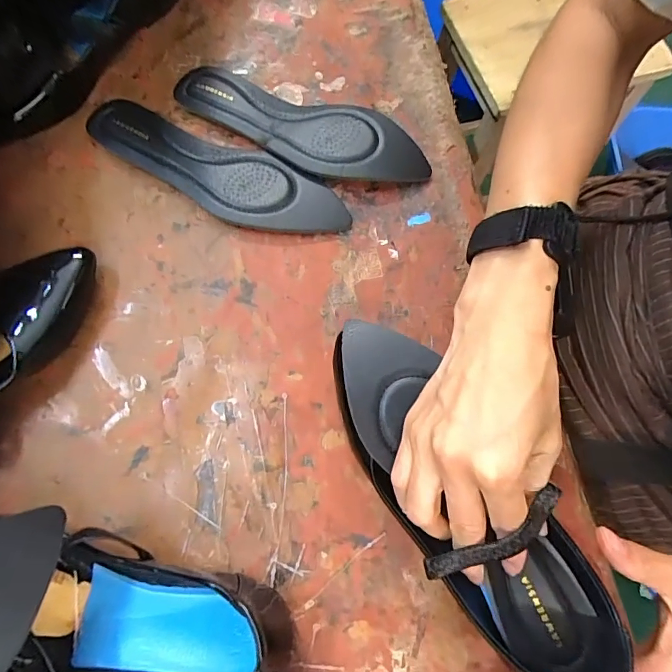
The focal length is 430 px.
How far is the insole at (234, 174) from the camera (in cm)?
36.4
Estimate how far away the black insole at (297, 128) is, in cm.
37.5
